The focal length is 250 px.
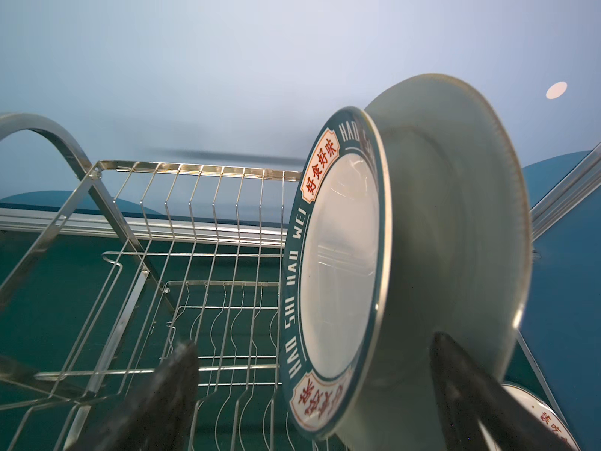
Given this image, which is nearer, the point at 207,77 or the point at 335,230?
the point at 335,230

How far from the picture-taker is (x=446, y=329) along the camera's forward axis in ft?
0.365

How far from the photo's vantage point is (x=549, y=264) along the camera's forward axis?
52.6 cm

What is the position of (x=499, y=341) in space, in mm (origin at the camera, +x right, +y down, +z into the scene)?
(67, 36, 86)

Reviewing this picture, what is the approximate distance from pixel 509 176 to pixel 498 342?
5.5cm

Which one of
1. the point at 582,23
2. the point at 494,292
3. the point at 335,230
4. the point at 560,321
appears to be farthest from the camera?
the point at 560,321

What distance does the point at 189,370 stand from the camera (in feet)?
0.310

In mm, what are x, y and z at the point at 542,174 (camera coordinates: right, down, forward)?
(476, -94, 481)

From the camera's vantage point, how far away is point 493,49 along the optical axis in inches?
12.77

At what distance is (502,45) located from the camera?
0.320 m

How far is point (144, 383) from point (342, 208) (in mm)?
159

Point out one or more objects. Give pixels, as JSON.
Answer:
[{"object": "larger pale green plate", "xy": [452, 233]}, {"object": "green-lettered rim plate", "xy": [339, 265]}]

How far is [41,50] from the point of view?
332 mm

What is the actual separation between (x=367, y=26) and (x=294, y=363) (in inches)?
14.29

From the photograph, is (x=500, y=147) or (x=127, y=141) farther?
(x=127, y=141)

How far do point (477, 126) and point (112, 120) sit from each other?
19.50 inches

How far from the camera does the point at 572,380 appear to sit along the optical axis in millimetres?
465

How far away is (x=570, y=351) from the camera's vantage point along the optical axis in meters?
0.471
